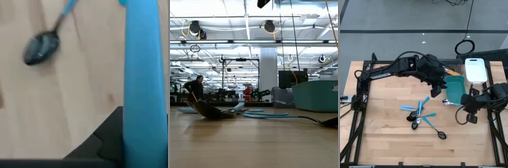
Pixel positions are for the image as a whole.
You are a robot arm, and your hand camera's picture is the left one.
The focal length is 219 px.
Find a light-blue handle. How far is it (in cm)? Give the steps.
Location: (144, 116)
Edges: (124, 75), (163, 75)
Size in the image = 163 - 124 = 39 px
Actual size: about 1.3 cm
Distance = focal length * actual size / size in the image = 219 * 1.3 / 39 = 7.3 cm
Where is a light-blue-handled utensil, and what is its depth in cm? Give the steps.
Location: (144, 50)
Edges: (124, 75), (163, 75)
Size in the image = 163 - 124 = 39 px
Actual size: about 1.3 cm
Distance = focal length * actual size / size in the image = 219 * 1.3 / 39 = 7.3 cm
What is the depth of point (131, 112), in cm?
7.2
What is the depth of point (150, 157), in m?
0.07
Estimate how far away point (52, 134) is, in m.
0.33
